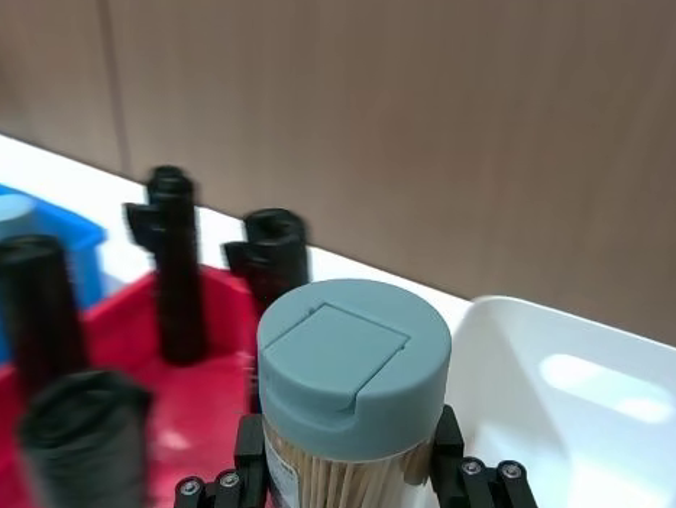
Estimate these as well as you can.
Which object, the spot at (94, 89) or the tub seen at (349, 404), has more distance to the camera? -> the spot at (94, 89)
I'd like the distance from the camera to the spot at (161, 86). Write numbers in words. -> sixty-four centimetres
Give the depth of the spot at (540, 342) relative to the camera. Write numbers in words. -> thirty-eight centimetres
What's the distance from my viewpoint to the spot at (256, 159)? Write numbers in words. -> sixty-two centimetres
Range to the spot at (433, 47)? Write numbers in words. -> forty-seven centimetres
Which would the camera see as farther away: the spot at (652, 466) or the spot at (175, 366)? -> the spot at (175, 366)
